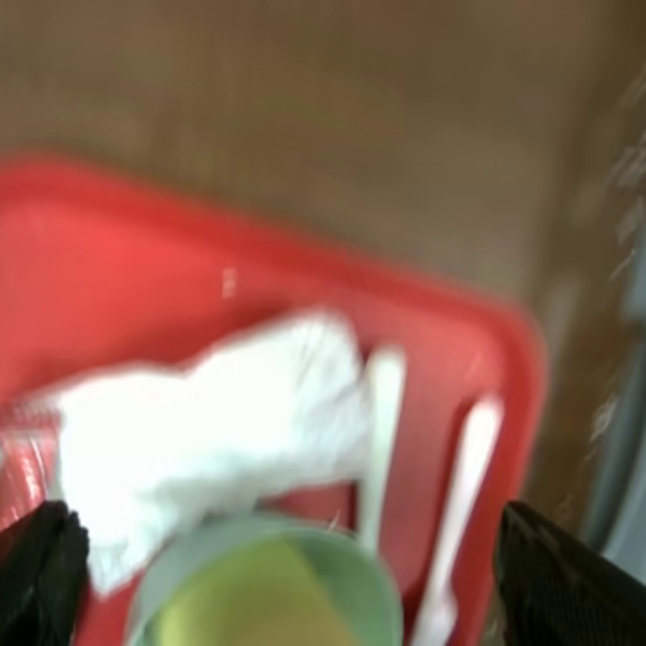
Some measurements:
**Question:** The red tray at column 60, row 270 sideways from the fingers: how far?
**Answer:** Left by 8.8 cm.

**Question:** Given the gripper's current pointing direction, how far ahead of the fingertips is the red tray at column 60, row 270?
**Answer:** 13.9 cm.

